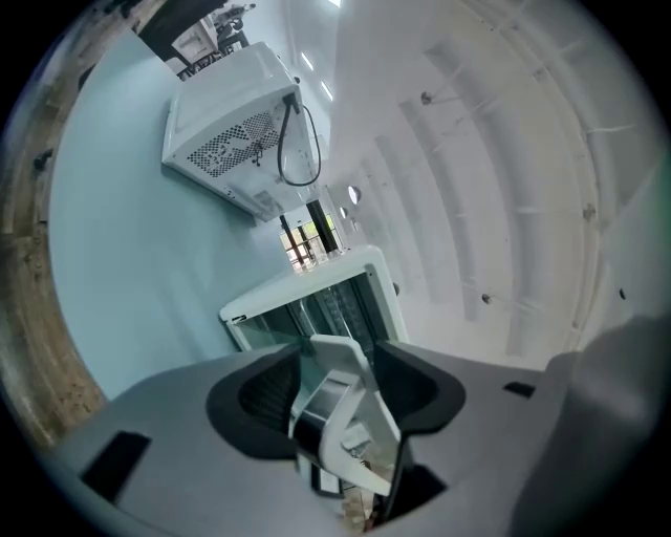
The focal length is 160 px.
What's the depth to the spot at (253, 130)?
The spot at (253, 130) sits about 202 mm away.

